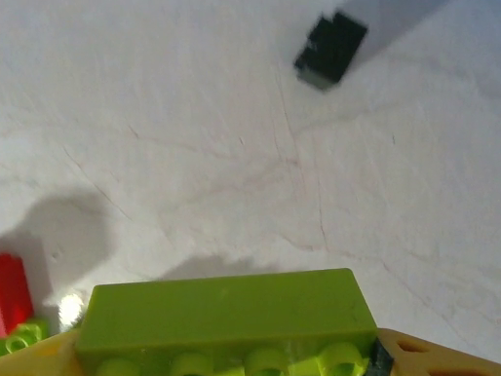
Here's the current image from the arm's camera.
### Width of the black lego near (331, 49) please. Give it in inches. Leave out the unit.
1.0

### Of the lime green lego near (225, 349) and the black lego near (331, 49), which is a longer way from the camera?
black lego

